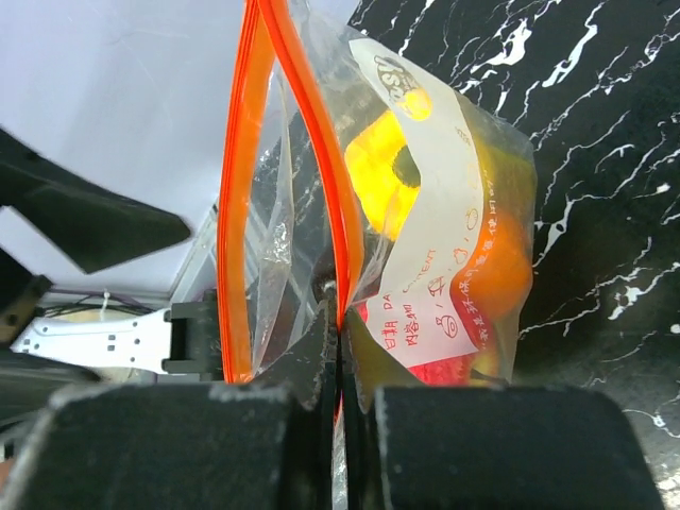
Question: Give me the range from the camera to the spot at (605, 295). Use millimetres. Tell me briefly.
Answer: The camera is separated from the spot at (605, 295) by 281 millimetres.

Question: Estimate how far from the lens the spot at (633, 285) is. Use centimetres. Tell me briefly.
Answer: Looking through the camera, the spot at (633, 285) is about 27.0 centimetres away.

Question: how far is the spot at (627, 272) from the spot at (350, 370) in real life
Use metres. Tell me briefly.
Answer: A string stretched from the spot at (350, 370) to the spot at (627, 272) would measure 0.265 metres.

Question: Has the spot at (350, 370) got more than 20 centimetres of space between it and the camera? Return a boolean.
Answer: false

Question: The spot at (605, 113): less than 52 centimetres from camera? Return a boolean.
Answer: true

